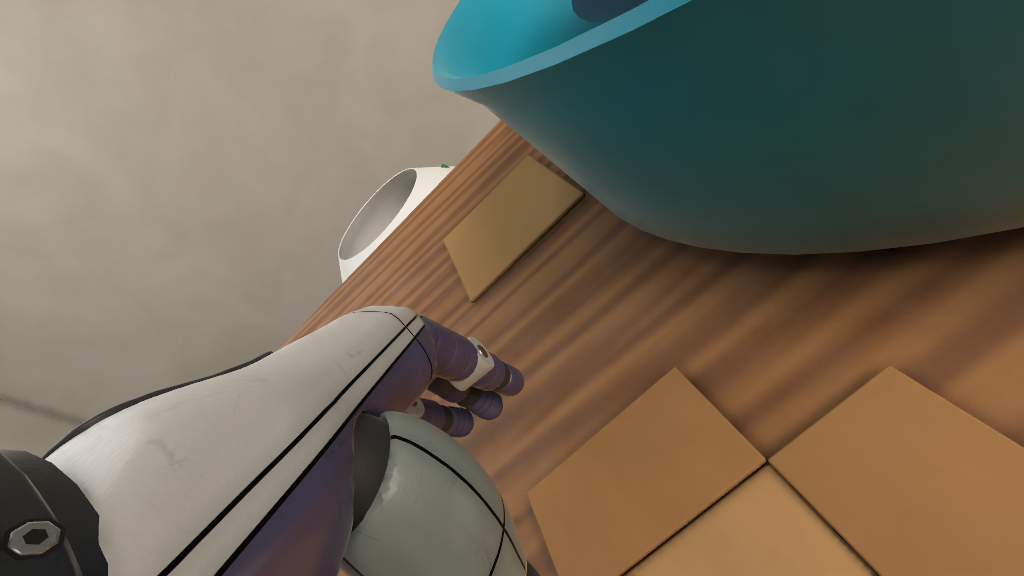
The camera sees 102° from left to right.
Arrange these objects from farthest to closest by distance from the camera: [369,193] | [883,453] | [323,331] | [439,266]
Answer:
[369,193] → [439,266] → [883,453] → [323,331]

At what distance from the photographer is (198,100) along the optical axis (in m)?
1.487

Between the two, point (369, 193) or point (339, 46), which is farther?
point (369, 193)

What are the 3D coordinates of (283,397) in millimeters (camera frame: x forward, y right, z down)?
(67, -36, 17)

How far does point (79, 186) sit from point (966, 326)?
2216 mm

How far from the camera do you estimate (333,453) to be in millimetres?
66

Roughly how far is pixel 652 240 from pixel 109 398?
102.44 inches

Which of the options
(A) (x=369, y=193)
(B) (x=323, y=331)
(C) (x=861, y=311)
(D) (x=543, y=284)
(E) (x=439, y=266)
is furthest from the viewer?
(A) (x=369, y=193)

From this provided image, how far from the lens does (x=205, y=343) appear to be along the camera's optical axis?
76.09 inches

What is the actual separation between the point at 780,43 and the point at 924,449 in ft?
0.437

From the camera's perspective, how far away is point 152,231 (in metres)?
1.642

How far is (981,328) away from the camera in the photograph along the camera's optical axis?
0.472 feet

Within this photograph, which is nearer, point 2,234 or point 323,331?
point 323,331

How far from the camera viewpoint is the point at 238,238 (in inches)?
69.06

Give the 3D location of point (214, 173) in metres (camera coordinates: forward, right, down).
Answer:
(1.612, -1.147, -0.442)

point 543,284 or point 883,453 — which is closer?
point 883,453

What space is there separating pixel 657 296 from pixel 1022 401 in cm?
13.6

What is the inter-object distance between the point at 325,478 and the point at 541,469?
18.2 centimetres

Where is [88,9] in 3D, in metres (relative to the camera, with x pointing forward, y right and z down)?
(1.293, -1.310, -0.861)

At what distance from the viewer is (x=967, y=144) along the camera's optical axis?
11.0 cm

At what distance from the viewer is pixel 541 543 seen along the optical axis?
0.661 feet

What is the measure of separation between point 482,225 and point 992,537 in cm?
36.5

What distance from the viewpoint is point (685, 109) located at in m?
0.122
